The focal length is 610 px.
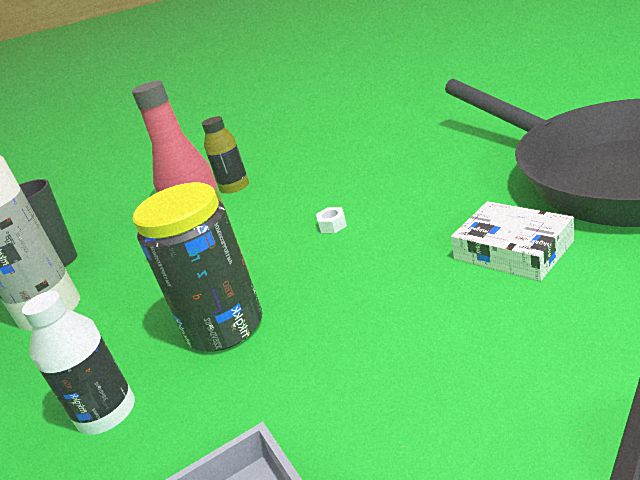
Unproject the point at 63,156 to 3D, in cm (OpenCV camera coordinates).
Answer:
(-52.5, -17.1, 124.4)

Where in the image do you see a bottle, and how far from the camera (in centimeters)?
(77, 365), 49.4 centimeters

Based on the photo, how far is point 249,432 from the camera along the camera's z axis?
450 mm

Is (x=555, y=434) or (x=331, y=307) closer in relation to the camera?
(x=555, y=434)

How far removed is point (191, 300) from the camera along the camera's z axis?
548 millimetres

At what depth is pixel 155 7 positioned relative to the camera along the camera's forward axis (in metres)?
2.94

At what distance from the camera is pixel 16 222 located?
64.8cm

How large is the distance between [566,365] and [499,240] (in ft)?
0.48

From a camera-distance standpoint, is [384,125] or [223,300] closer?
[223,300]

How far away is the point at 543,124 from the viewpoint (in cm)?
73.3

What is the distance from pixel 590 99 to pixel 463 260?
0.41 m

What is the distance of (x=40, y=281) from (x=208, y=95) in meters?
0.79

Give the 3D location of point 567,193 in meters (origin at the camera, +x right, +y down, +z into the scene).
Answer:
(0.241, -0.045, 0.591)

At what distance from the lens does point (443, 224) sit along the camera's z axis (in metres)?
0.68

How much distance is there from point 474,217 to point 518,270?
79mm

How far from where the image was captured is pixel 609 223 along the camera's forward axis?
602 millimetres

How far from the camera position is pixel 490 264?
589 mm

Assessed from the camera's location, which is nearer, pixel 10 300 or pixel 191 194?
pixel 191 194
